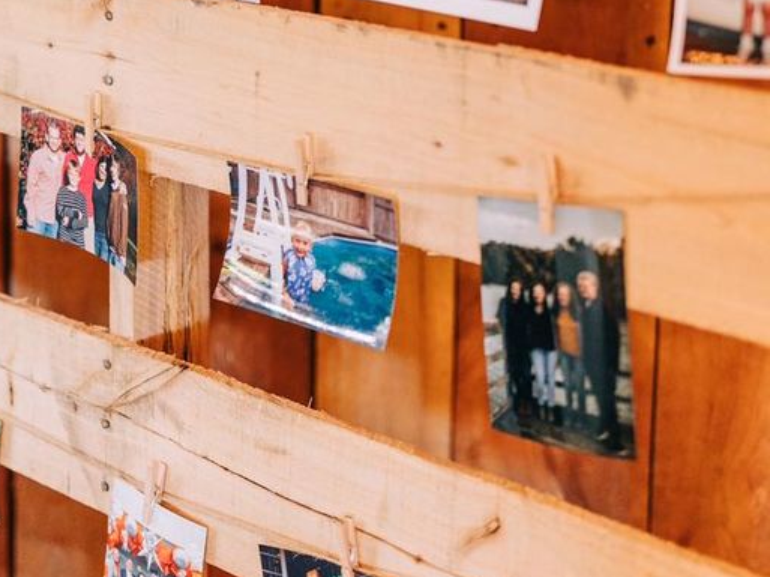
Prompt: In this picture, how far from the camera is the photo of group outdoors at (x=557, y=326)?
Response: 1.49 m

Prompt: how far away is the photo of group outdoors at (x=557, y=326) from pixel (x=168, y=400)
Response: 0.35 m

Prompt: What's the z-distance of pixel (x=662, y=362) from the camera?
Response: 1.62 m

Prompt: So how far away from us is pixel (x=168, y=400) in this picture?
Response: 1.73 m

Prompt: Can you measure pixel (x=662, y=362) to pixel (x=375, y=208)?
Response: 0.22 m

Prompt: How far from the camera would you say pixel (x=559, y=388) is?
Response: 1.49 m

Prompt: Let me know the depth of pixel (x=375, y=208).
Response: 1.58 m

